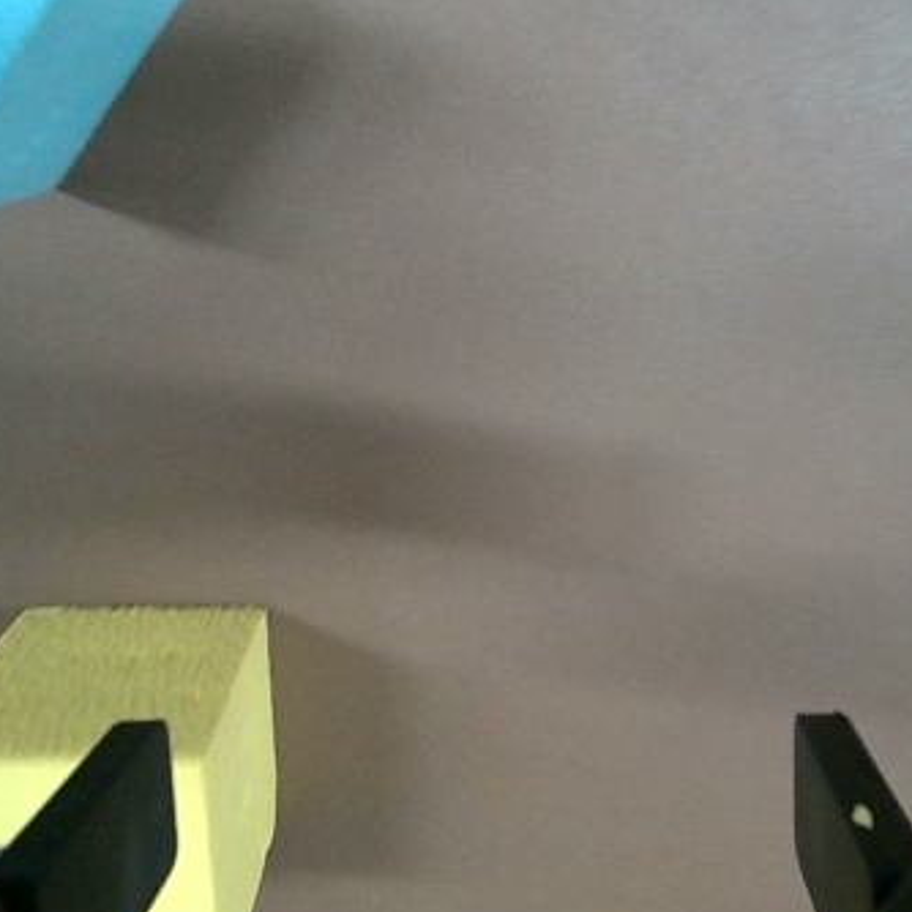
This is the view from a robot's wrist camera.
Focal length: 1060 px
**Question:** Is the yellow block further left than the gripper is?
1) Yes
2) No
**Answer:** 1)

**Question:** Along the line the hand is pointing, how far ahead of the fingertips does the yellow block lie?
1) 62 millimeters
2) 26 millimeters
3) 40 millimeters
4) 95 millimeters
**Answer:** 1)

